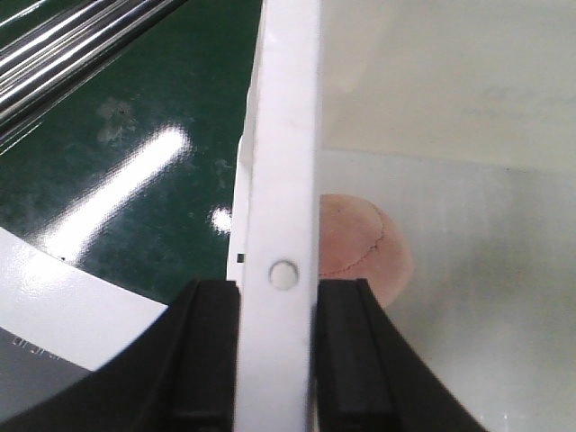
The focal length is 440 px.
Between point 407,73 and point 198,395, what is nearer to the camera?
point 198,395

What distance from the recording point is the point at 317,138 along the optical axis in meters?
0.110

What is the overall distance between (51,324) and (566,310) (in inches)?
15.13

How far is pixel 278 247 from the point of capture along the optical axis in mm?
96

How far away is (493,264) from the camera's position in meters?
0.350

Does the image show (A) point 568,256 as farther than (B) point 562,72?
Yes

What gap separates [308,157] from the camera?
0.352 feet

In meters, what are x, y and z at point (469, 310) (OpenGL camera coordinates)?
(0.144, -0.086, -0.335)

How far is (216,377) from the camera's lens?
0.254ft

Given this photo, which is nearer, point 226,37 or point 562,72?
point 562,72

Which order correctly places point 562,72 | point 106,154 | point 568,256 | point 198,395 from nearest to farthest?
point 198,395, point 562,72, point 568,256, point 106,154

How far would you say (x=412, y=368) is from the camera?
7.8 centimetres

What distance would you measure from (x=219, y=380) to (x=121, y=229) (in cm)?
35.5

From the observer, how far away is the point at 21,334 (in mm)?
327

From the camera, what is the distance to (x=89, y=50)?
508 mm

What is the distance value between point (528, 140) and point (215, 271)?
27.4 cm

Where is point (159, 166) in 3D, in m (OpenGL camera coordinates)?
(-0.117, 0.029, -0.444)

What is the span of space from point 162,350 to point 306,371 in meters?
0.028

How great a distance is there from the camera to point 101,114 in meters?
0.470

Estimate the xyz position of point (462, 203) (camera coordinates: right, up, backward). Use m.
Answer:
(0.152, -0.006, -0.367)

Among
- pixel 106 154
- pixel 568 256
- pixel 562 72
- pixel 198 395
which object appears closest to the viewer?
pixel 198 395

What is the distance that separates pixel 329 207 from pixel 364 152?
0.114 metres

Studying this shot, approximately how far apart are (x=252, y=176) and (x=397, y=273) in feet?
0.665
